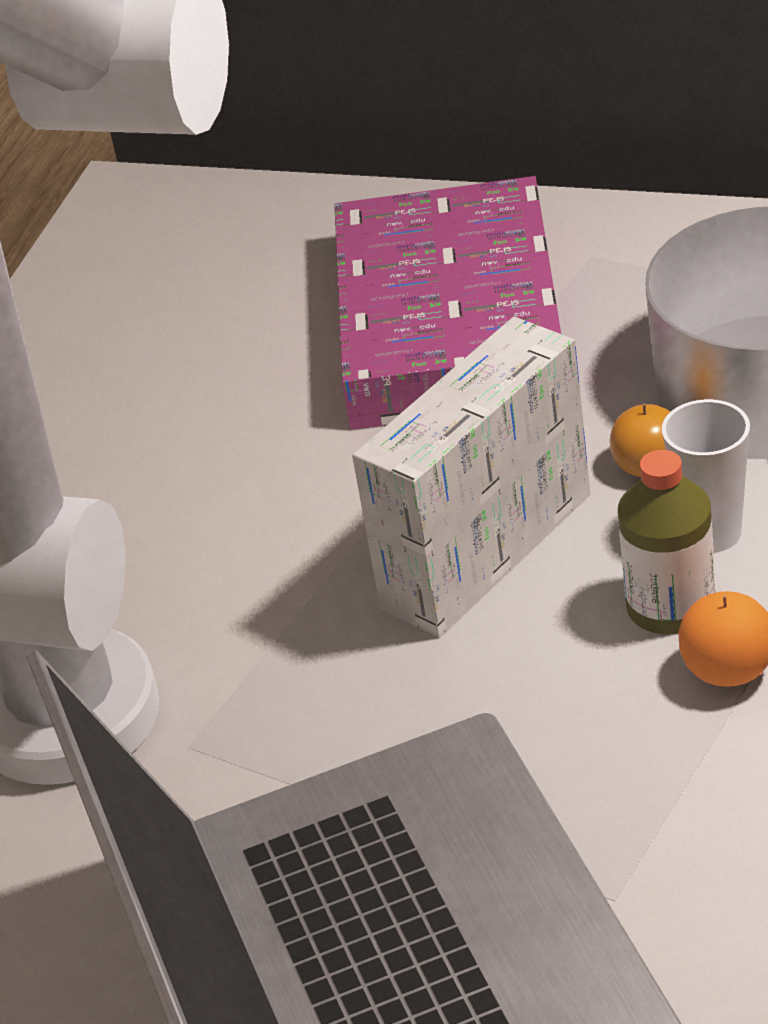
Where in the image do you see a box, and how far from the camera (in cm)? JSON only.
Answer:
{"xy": [433, 286], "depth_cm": 207.5}

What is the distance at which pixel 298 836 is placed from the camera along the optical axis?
1.663m

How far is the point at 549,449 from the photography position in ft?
6.044

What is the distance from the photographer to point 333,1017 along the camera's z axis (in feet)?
5.052

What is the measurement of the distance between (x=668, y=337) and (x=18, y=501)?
0.574 m

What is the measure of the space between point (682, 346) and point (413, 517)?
0.977 feet

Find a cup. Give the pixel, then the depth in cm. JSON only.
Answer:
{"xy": [713, 459], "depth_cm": 177.2}

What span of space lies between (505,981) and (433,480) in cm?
38.3

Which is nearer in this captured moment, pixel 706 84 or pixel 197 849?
pixel 197 849

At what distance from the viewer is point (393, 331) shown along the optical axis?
80.02 inches

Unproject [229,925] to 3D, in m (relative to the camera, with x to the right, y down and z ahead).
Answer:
(-0.104, 0.279, 1.579)

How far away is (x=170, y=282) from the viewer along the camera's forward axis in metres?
2.230

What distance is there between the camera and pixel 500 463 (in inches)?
70.60

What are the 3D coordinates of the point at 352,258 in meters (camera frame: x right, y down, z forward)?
(-0.029, -0.230, 2.124)

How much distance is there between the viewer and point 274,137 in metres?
2.421

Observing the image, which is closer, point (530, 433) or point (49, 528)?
point (49, 528)

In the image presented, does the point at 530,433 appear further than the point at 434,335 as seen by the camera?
No

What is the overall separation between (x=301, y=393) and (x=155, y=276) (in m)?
0.253

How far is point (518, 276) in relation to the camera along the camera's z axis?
2.069 m
